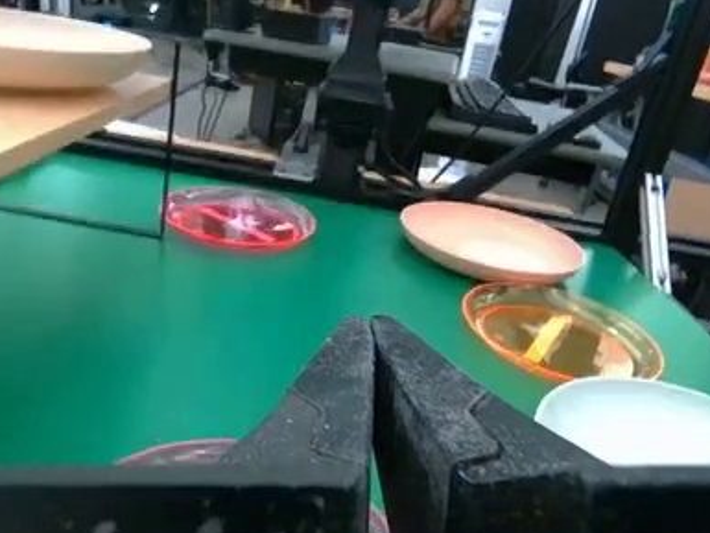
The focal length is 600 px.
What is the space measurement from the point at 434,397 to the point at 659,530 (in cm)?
3.8

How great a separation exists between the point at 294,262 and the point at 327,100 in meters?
0.253

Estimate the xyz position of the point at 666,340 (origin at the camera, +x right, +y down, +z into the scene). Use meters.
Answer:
(0.280, 0.066, 0.560)

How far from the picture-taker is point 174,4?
12.492ft

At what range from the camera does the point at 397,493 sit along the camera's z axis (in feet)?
0.274

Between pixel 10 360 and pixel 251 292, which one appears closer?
pixel 10 360

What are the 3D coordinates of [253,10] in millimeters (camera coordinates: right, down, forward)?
(-193, -484, 1099)

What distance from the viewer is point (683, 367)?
0.516 metres

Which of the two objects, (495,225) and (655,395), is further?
(495,225)

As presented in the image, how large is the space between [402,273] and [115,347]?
0.285 m

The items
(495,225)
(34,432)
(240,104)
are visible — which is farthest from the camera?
(240,104)

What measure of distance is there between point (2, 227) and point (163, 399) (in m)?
0.282

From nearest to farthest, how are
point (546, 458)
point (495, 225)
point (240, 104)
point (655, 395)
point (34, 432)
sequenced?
point (546, 458) < point (34, 432) < point (655, 395) < point (495, 225) < point (240, 104)

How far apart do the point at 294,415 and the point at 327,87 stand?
0.680m

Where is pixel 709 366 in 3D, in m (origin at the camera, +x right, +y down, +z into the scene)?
(0.299, 0.084, 0.528)

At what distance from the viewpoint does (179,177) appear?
726 mm

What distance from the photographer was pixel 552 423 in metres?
0.388

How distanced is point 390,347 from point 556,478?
0.168 feet

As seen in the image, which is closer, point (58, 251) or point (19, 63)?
point (19, 63)

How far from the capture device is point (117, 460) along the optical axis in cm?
30.0

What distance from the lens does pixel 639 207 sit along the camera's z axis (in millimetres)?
760

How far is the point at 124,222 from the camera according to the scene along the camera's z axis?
566mm

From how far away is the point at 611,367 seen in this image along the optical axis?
0.480 m
